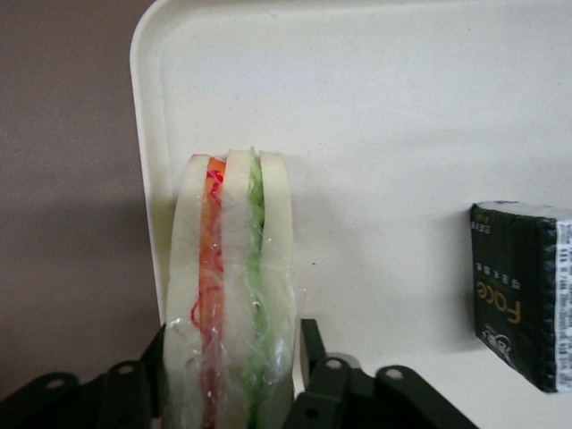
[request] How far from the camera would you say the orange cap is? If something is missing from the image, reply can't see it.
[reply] can't see it
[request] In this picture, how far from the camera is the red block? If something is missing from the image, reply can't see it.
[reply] can't see it
[request] Where in the image do you see a sandwich, and how far from the camera (in centimeters)? If something is missing from the image, reply can't see it.
[reply] [230, 295], 11.6 cm
